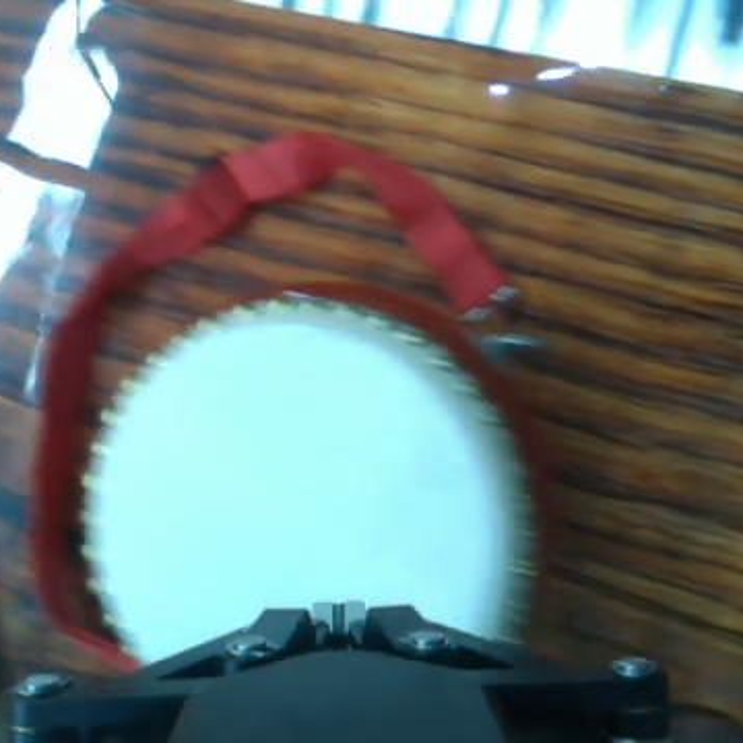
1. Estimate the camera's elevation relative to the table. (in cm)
It's 43.7 cm up.
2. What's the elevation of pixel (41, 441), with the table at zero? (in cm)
Its height is 2.2 cm.
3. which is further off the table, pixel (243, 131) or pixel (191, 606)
It's pixel (191, 606).
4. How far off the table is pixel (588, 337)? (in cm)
Its height is 0.0 cm.
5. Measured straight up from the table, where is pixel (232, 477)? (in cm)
It's 11.6 cm up.
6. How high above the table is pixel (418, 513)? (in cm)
It's 11.7 cm up.
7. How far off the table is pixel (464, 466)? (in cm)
Its height is 11.6 cm.
